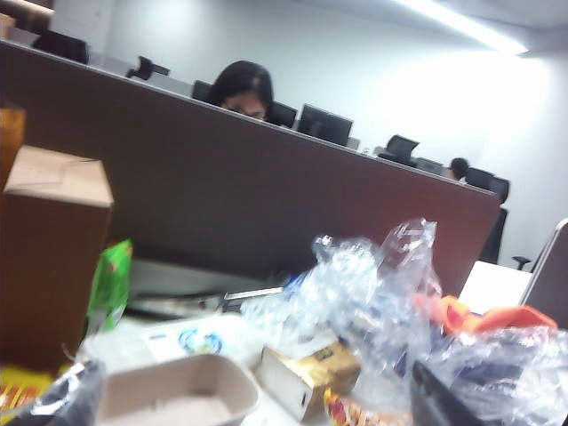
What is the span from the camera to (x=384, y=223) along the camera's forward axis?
830 millimetres

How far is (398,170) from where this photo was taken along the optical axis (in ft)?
2.610

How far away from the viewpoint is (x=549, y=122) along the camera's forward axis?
379.4 cm

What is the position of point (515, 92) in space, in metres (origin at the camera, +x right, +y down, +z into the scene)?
(2.409, -1.251, 4.190)

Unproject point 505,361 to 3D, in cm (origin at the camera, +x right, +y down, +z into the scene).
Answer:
(31.3, 21.0, 56.7)

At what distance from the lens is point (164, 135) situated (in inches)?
26.87

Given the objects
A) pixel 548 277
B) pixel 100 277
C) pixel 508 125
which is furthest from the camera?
pixel 508 125

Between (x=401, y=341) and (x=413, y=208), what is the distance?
1.087ft

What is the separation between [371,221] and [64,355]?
57.8 cm

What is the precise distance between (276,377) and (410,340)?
0.661 feet

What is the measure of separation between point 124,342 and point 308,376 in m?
0.249

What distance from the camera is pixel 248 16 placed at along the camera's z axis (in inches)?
179.20

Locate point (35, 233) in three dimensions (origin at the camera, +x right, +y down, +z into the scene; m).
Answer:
(-0.239, 0.020, 0.395)

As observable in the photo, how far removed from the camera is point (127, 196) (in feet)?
2.302

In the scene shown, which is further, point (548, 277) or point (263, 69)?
point (263, 69)

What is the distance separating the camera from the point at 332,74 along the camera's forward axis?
457.6 centimetres

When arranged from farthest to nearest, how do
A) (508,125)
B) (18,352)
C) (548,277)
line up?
1. (508,125)
2. (548,277)
3. (18,352)

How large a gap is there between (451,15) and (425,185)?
419.3cm

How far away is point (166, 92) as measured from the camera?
665 millimetres

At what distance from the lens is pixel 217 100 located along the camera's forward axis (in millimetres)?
1350

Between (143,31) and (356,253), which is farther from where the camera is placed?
(143,31)

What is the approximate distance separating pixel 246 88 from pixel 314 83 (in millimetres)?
3506

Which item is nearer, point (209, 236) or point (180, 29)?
point (209, 236)
